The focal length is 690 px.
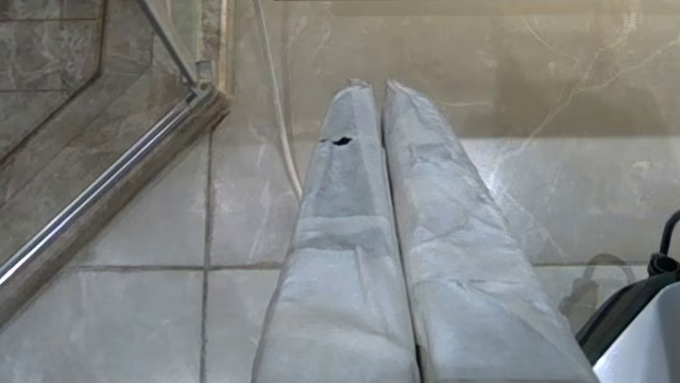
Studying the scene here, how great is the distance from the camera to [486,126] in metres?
0.732

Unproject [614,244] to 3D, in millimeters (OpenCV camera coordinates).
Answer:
(275, 53, 713)

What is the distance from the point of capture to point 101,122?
69.8cm

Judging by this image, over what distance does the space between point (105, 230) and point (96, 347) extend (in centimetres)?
11.4

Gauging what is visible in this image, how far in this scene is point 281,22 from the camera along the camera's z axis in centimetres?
74.9

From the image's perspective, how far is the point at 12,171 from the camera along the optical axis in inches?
27.16

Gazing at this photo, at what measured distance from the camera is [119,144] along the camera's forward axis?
687 millimetres

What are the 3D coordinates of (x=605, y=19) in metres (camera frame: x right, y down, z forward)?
(0.288, -0.188, 0.756)

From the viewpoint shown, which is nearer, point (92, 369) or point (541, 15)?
point (92, 369)

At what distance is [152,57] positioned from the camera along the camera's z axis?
0.709 meters

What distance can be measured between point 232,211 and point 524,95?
1.089 feet

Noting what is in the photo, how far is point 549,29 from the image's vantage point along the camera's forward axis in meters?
0.753

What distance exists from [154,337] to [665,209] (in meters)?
0.530

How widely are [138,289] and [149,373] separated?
0.081 m

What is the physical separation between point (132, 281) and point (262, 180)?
0.540ft

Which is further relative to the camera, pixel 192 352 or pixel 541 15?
pixel 541 15

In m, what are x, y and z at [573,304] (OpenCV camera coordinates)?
(0.229, 0.112, 0.702)

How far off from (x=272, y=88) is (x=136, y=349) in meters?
0.297

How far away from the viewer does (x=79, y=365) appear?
67.6 cm

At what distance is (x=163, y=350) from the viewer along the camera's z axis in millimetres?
681
